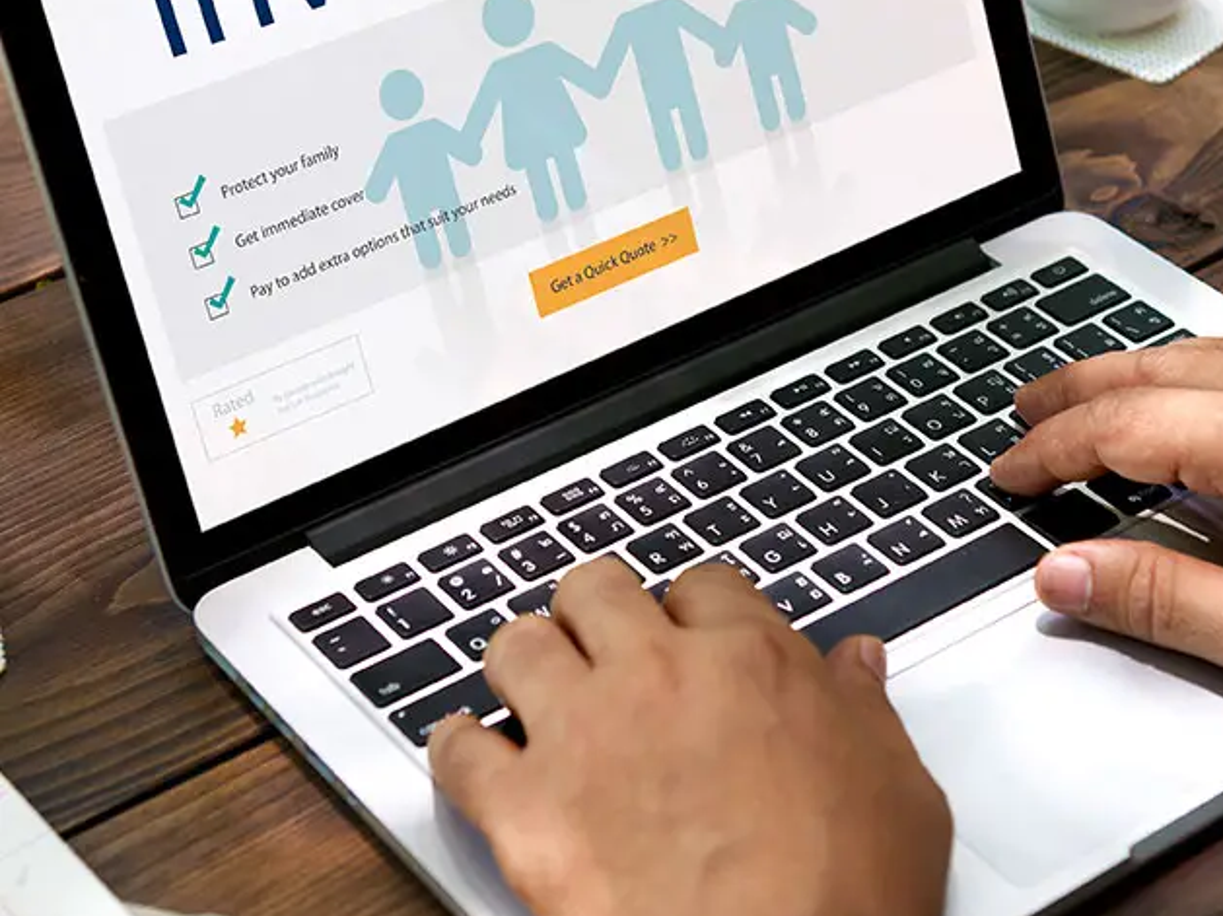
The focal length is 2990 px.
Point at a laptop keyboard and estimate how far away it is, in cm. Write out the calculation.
Pixel: (776, 506)
Edge pixels: (325, 662), (1188, 335)
Apparent span = √((1188 − 325)² + (662 − 335)²) = 923 px
True span ≈ 24.9 cm
Distance from the camera = focal length × true span ÷ apparent span = 2990 × 24.9 ÷ 923 = 80.7 cm
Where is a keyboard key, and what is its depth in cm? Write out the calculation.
Pixel: (932, 590)
Edge pixels: (813, 642), (1037, 541)
Apparent span = √((1037 − 813)² + (642 − 541)²) = 246 px
True span ≈ 6.4 cm
Distance from the camera = focal length × true span ÷ apparent span = 2990 × 6.4 ÷ 246 = 77.8 cm
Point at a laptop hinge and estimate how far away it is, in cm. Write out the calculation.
Pixel: (646, 401)
Edge pixels: (314, 547), (984, 255)
Apparent span = √((984 − 314)² + (547 − 255)²) = 731 px
True span ≈ 20.7 cm
Distance from the camera = focal length × true span ÷ apparent span = 2990 × 20.7 ÷ 731 = 84.7 cm
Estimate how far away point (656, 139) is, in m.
0.857
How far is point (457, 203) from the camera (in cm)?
82.8
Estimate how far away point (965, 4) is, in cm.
90.2
